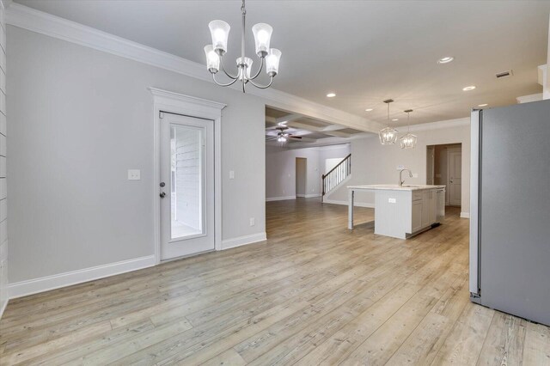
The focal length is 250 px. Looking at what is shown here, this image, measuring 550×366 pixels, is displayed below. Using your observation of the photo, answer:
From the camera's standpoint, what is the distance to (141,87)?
3.07 meters

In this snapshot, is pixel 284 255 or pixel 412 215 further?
pixel 412 215

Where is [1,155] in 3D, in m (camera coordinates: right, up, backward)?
(-2.36, 0.23, -2.14)

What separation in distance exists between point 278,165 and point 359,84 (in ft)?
24.5

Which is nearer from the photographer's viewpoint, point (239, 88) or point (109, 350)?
point (109, 350)

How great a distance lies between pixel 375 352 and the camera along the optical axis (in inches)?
64.5

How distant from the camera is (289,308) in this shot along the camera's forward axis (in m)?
2.17

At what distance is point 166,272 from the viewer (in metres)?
2.96

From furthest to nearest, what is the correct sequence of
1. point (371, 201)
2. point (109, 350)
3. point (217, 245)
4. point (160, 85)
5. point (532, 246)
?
1. point (371, 201)
2. point (217, 245)
3. point (160, 85)
4. point (532, 246)
5. point (109, 350)

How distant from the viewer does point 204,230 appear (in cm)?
368

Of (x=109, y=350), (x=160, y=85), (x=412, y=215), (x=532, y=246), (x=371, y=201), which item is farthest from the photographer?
(x=371, y=201)

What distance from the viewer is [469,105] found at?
547 centimetres

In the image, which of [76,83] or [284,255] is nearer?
[76,83]

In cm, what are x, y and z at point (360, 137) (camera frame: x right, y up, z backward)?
(304, 161, -886)

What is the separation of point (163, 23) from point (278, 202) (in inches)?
336

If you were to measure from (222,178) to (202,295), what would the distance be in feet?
6.01

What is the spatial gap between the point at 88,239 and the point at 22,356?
4.23 ft

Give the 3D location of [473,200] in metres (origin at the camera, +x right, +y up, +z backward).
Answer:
(1.84, -0.16, -2.31)

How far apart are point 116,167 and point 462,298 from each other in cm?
387

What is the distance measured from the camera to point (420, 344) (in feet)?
5.65

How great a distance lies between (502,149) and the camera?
2098 mm

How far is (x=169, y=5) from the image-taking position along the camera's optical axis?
7.56 ft

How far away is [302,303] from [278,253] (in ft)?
4.68
